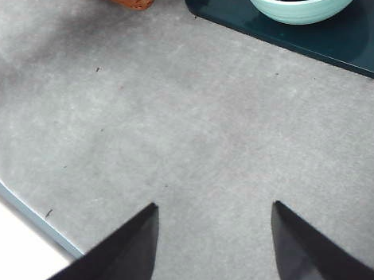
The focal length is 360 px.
Estimate the distance between the fingertips and the bowl at pixel (302, 13). Round it.
23 cm
